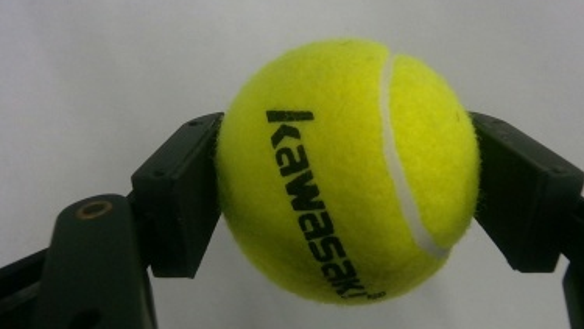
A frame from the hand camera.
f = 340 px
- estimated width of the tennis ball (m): 0.06
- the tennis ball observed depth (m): 0.07
